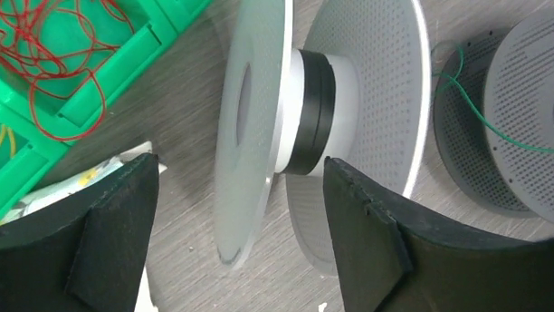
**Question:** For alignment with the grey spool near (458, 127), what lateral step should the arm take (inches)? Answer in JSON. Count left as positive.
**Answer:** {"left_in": -8.5}

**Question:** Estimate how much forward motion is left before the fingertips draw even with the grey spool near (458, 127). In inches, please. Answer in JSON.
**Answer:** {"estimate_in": 6.3}

